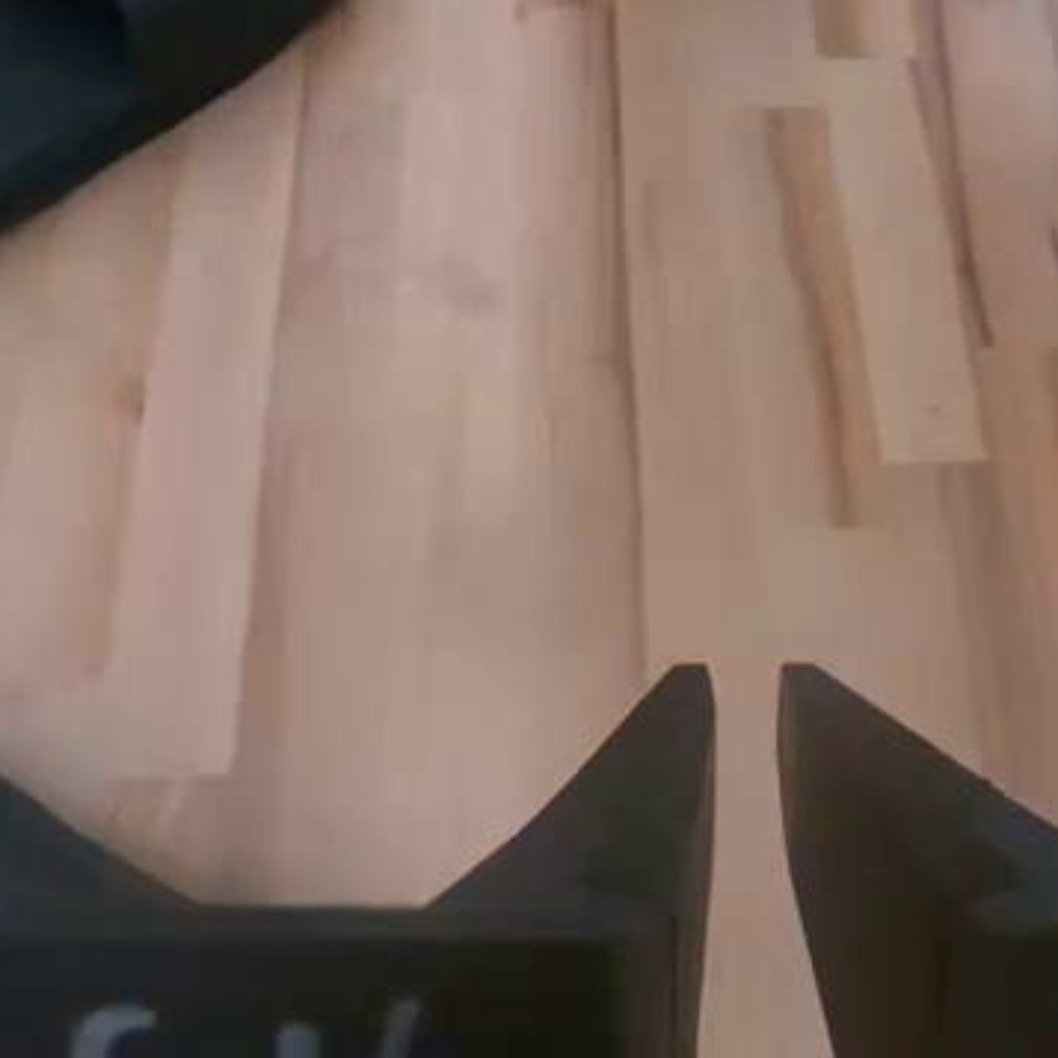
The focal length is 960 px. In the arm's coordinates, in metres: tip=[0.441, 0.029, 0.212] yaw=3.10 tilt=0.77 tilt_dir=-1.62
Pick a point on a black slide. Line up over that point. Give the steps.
Black slide: at (51, 75)
Going straight down, the gripper lands at: (690, 852)
Offset right in the picture ≈ -0.258 m
Offset up in the picture ≈ 0.291 m
Picture right, in the arm's axes = (cos(yaw), sin(yaw)) = (cos(3.10), sin(3.10)) = (-0.999, 0.042)
Picture up, in the arm's axes = (-sin(yaw), cos(yaw)) = (-0.042, -0.999)
Move = offset right × picture right + offset up × picture up = -0.258 × (-0.999, 0.042) + 0.291 × (-0.042, -0.999) = (0.246, -0.302) m
New position = tip + move = (0.441, 0.029) + (0.246, -0.302) = (0.687, -0.273) m
Distance to move = √(0.246² + (-0.302)²) = 0.390 m
Already lined up (within 0.02 m)? 0.390 ≥ 0.02, so no
